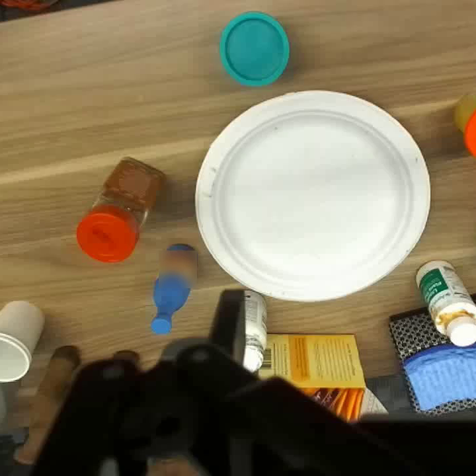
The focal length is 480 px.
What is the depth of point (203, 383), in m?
0.105
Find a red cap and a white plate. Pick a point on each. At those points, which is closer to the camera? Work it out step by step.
Red cap: pixel (108, 229), depth ≈ 36.0 cm
White plate: pixel (313, 190), depth ≈ 46.7 cm
Depths: 36.0 < 46.7
Closer: red cap
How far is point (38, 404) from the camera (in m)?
0.500
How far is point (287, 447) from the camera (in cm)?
8.1
